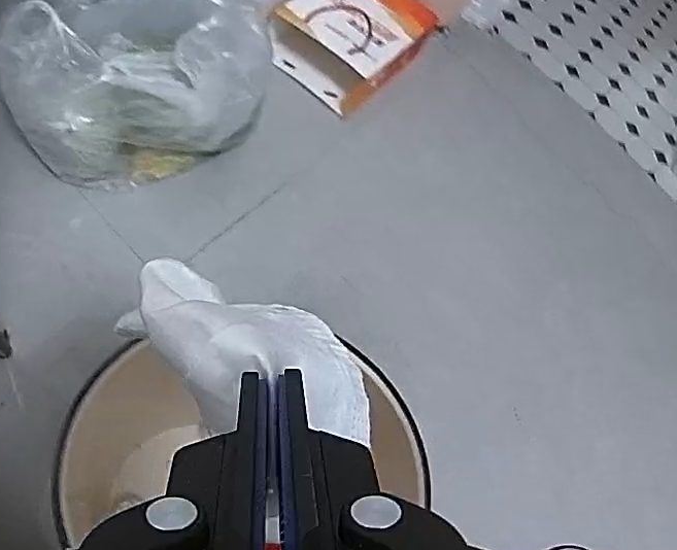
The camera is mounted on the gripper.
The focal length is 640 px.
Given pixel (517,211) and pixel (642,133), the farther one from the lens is pixel (642,133).
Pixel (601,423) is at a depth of 0.99 m.
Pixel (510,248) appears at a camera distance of 1.08 m.
